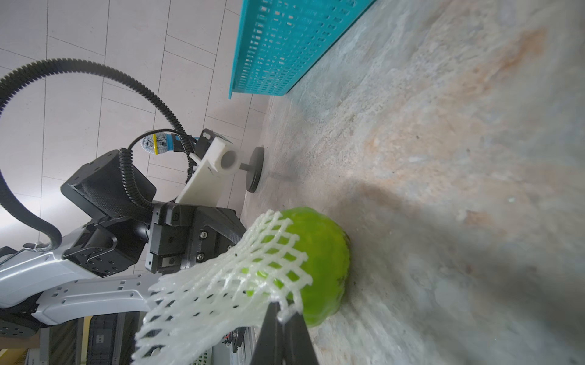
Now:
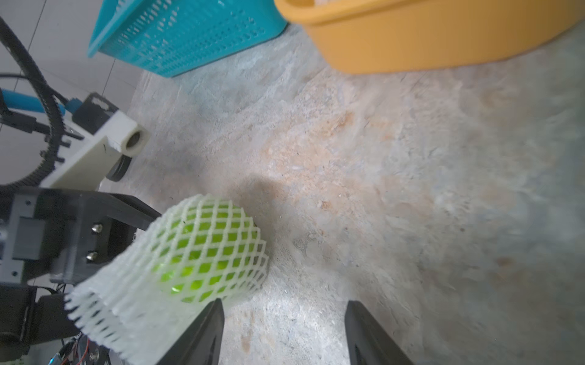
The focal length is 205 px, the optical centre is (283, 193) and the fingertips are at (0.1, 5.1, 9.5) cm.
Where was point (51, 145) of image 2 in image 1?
[189, 174]
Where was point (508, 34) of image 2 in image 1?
out of view
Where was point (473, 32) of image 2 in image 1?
out of view
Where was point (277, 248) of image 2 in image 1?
[386, 278]
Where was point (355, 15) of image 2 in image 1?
out of view
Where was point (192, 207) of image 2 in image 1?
[267, 220]
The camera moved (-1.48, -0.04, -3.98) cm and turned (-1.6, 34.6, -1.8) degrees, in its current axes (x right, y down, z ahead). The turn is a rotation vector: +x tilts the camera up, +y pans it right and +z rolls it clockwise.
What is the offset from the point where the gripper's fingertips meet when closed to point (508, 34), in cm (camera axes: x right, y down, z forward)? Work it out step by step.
Match in image 1: out of view, so can't triangulate
Estimated depth ≈ 9.2 cm
Right of the camera ≈ 10.1 cm
Down from the camera ≈ -6.7 cm
Offset = (right, down, depth) - fingertips = (10.1, -6.7, 9.2) - (0.1, 5.1, 9.5) = (10.0, -11.8, -0.3) cm
Between the fingers? no
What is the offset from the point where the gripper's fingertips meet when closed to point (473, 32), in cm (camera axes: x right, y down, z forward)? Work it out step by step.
Match in image 1: out of view, so can't triangulate
Estimated depth ≈ 9.4 cm
Right of the camera ≈ 8.7 cm
Down from the camera ≈ -6.9 cm
Offset = (right, down, depth) - fingertips = (8.7, -6.9, 9.4) - (0.1, 5.1, 9.5) = (8.6, -12.0, -0.1) cm
Between the fingers? no
